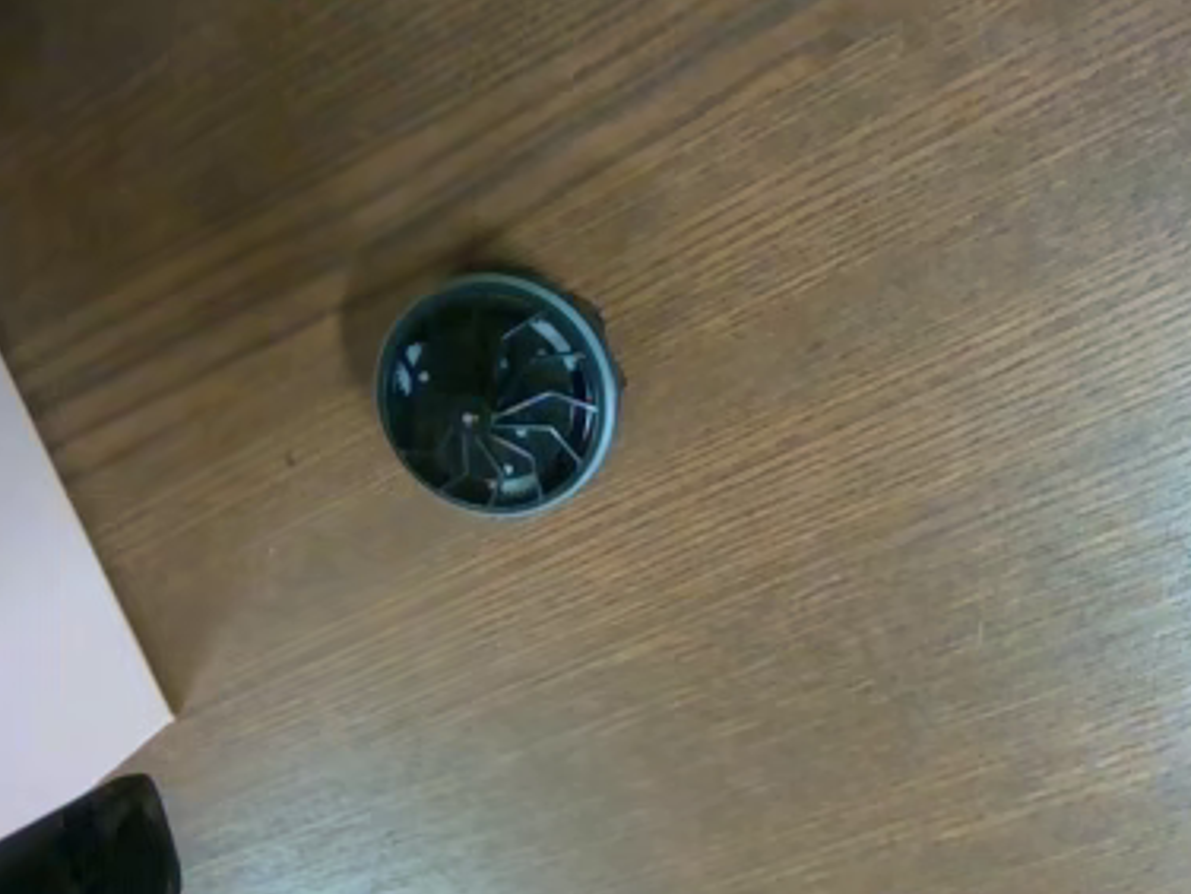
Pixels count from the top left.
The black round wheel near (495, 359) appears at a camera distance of 21.5cm.
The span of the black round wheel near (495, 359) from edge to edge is 5.2cm.
